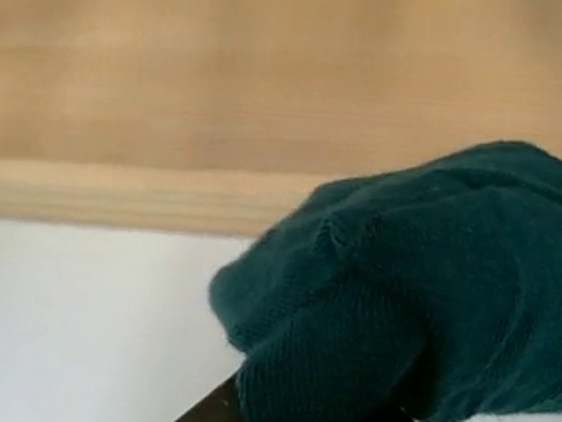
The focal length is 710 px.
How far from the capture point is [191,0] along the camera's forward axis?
20.25 inches

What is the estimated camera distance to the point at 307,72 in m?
0.461

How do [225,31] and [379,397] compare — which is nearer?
[379,397]

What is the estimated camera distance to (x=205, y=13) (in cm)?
50.5

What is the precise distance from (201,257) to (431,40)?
0.203 metres

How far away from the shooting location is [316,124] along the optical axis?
1.443 feet

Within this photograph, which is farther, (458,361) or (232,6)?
(232,6)

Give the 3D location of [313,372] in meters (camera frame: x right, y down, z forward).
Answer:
(0.004, 0.021, 0.093)

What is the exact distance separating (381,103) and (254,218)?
115 millimetres

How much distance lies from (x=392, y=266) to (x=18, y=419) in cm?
35.0

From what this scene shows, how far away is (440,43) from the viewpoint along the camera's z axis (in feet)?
1.480

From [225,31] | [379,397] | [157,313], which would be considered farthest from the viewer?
[225,31]

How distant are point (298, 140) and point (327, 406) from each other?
352 millimetres

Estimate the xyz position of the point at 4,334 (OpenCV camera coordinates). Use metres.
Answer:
(-0.162, 0.073, 0.418)

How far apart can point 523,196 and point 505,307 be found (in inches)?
0.79

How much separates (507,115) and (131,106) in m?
0.243

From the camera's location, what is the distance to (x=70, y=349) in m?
0.404

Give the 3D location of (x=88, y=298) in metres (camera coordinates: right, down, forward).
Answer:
(-0.112, 0.052, 0.418)

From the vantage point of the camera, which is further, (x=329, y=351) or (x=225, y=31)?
(x=225, y=31)

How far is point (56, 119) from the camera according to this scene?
0.485m

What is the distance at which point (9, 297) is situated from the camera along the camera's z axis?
429 mm

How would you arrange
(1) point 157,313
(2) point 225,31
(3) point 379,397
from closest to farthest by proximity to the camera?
1. (3) point 379,397
2. (1) point 157,313
3. (2) point 225,31

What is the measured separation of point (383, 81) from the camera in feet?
1.462
